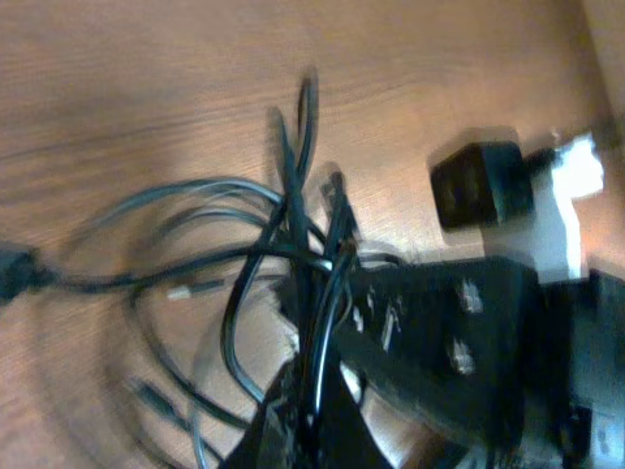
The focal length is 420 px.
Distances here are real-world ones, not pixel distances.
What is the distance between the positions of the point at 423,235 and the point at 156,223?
246mm

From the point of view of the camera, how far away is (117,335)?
0.247 m

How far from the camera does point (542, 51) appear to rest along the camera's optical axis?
0.579 meters

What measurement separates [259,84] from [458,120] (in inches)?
9.46

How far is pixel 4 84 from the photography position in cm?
22.8

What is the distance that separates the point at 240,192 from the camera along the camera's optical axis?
0.300 metres

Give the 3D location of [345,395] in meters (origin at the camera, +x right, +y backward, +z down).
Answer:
(0.006, -0.076, 0.029)

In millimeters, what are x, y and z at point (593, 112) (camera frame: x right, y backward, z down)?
(444, -654, -192)

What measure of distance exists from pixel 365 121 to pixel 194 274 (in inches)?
7.93

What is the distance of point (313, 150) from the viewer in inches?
13.37

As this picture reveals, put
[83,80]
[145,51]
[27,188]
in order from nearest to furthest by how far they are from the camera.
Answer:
[27,188]
[83,80]
[145,51]

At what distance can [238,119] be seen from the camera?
0.305m

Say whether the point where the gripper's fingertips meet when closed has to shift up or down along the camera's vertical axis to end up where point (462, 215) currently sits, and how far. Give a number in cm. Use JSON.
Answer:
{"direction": "up", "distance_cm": 4.2}

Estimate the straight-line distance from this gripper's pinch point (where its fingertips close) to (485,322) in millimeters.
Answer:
75

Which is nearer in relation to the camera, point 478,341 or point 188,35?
point 478,341

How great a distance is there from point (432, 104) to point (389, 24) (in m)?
0.089

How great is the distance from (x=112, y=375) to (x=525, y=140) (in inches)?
20.41

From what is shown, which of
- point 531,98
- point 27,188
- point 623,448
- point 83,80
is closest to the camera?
point 623,448

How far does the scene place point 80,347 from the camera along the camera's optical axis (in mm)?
236

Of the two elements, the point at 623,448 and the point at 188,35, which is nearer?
the point at 623,448

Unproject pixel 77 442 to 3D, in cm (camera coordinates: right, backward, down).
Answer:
(-12.8, -23.0, 11.3)

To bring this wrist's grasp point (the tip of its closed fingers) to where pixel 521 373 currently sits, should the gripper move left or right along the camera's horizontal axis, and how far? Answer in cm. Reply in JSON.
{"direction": "right", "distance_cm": 6.7}

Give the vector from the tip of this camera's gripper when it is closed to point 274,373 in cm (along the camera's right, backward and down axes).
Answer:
(-2.8, -20.5, 6.5)

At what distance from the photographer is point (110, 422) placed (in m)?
0.240

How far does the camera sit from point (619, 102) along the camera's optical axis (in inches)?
26.59

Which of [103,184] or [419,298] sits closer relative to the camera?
[419,298]

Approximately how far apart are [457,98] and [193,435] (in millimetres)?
407
